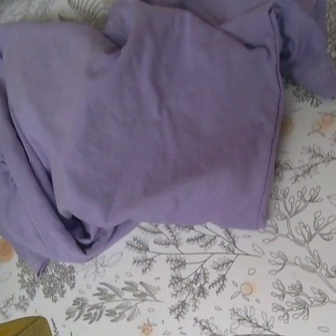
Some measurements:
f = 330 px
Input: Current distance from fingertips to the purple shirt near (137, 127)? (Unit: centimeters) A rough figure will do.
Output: 19cm
